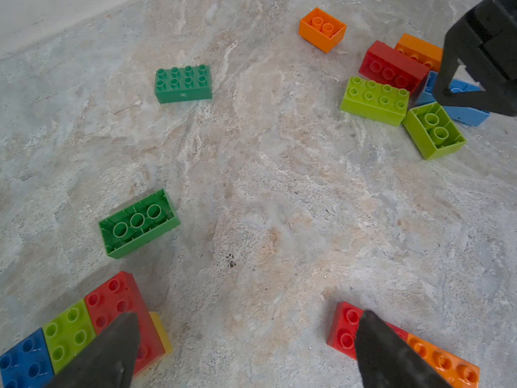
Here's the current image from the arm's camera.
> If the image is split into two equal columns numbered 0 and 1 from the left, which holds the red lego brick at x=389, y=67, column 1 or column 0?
column 1
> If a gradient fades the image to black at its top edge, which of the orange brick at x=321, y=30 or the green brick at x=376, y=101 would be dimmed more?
the orange brick
